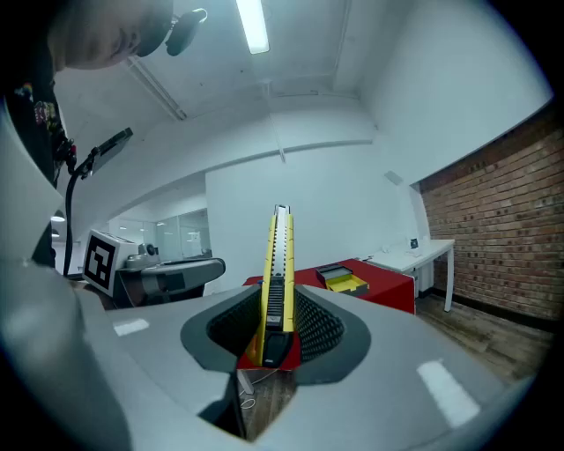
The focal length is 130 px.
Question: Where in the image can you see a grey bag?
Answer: no grey bag visible

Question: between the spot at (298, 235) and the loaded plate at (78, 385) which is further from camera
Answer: loaded plate not visible

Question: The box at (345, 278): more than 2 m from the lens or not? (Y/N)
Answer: N

